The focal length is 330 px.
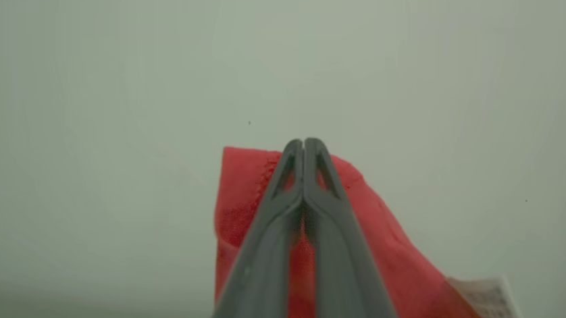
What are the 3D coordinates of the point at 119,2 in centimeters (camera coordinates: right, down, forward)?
(-24.2, -23.2, 46.9)

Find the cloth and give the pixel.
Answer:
[244, 201]

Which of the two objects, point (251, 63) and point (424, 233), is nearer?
point (251, 63)

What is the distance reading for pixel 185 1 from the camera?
480 mm

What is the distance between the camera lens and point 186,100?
1.675ft

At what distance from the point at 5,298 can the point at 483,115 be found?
0.775m

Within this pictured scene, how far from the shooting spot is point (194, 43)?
0.495 m

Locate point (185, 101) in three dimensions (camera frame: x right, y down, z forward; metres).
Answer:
(-0.153, -0.091, 0.511)

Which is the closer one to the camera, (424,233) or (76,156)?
(76,156)

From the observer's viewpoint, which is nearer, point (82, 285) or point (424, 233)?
point (82, 285)

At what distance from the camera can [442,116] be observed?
57.2 cm

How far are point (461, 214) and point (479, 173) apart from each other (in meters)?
0.086

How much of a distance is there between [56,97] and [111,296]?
0.330 m

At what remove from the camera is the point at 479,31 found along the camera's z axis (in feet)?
1.784

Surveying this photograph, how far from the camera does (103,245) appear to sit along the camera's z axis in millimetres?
535

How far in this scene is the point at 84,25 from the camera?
1.540ft

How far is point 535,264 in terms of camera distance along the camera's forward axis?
66.7 cm

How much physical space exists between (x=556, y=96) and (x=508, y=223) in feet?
0.885
